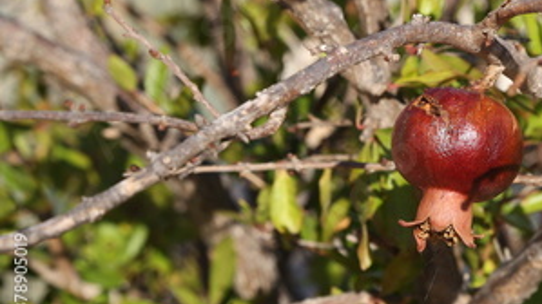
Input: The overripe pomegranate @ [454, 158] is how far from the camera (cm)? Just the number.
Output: 59.4
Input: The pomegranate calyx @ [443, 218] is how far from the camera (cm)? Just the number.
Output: 61.8
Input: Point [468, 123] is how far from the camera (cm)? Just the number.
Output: 59.4
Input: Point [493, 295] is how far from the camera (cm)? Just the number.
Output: 79.7
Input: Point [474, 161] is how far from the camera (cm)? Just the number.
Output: 59.6
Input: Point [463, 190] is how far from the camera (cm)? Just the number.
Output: 61.0
